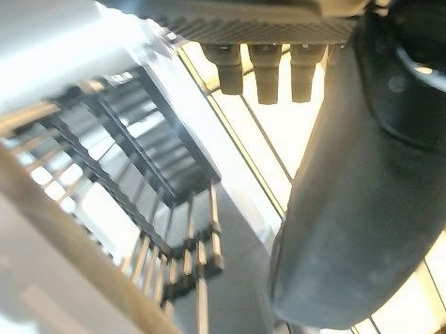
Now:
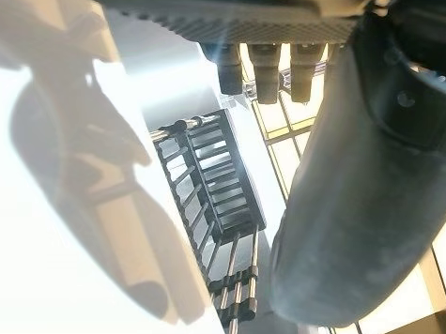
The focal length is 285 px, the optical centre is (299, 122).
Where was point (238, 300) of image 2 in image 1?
[201, 260]
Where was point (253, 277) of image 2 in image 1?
[214, 232]
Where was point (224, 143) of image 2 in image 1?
[153, 103]
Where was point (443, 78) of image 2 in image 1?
on the gripper
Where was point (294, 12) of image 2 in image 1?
on the gripper
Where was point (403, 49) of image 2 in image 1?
on the gripper
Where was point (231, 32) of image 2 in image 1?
on the gripper
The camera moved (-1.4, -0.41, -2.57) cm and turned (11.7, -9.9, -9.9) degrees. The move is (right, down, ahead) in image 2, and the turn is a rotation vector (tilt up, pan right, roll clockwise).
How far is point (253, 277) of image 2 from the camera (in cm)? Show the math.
Same point in image 1: (214, 232)
Lens distortion: small
Without the rotation = (214, 232) rotated by (-11.7, 9.9, 9.9) degrees = (236, 285)
Parallax in x = 236 − 253 = -17 px
Pixels from centre = 236 − 299 = -63 px
Depth = (focal length × move right − pixels from centre × move ahead) / parallax = (285 × (-1.4) − (-63) × (-2.57)) / (-17) = (-399 − 161.91) / (-17) = -560.91 / (-17) = 33.0 cm
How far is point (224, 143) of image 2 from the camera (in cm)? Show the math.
Same point in image 1: (153, 103)
Lens distortion: small
Without the rotation = (153, 103) rotated by (-11.7, 9.9, 9.9) degrees = (211, 141)
Parallax in x = 211 − 224 = -13 px
Pixels from centre = 211 − 299 = -88 px
Depth = (focal length × move right − pixels from centre × move ahead) / parallax = (285 × (-1.4) − (-88) × (-2.57)) / (-13) = (-399 − 226.16) / (-13) = -625.16 / (-13) = 48.1 cm
